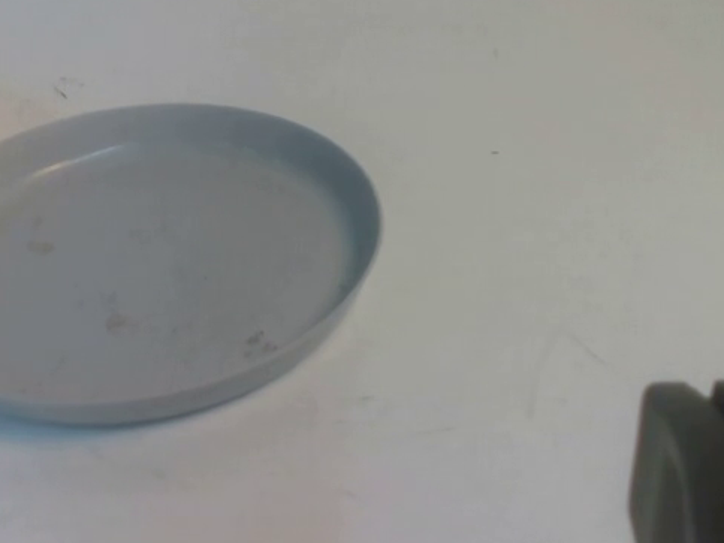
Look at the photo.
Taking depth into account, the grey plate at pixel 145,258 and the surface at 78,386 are 6.8 cm apart.
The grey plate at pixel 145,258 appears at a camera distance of 36.5 cm.
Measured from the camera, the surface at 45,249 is 37.1 cm away.
